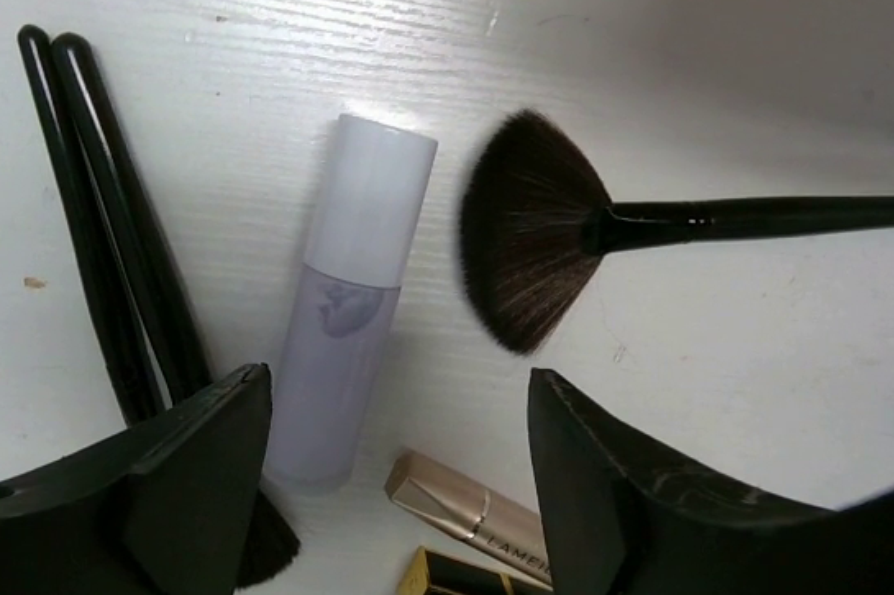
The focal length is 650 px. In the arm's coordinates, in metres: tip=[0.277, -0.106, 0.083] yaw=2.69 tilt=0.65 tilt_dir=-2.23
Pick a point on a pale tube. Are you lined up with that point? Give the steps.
Pale tube: at (346, 304)
Where the gripper would land if lowered vertically: (378, 327)
Gap right in the picture ≈ -0.010 m
Gap up in the picture ≈ 0.009 m
Picture right, in the arm's axes = (cos(yaw), sin(yaw)) = (cos(2.69), sin(2.69)) = (-0.900, 0.436)
Picture up, in the arm's axes = (-sin(yaw), cos(yaw)) = (-0.436, -0.900)
Move = gap right × picture right + gap up × picture up = -0.010 × (-0.900, 0.436) + 0.009 × (-0.436, -0.900) = (0.005, -0.012) m
Goal = tip + move = (0.277, -0.106) + (0.005, -0.012) = (0.282, -0.118) m
Length of the move = √(0.005² + (-0.012)²) = 0.013 m
Lined up (within 0.02 m)? 0.013 < 0.02, so yes
